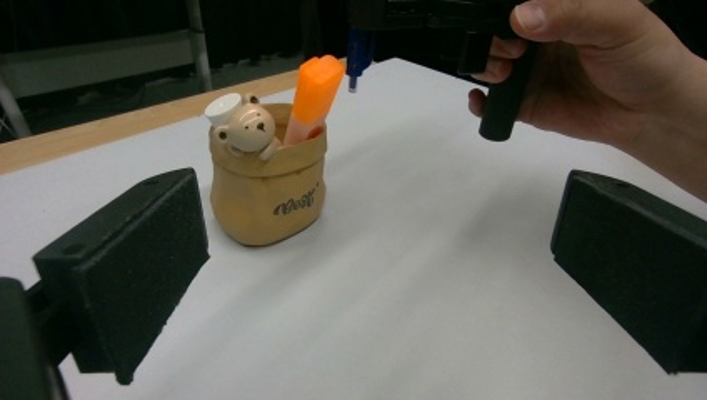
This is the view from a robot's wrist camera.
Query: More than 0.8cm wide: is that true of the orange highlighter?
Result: Yep
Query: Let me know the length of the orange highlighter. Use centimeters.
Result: 5.2cm
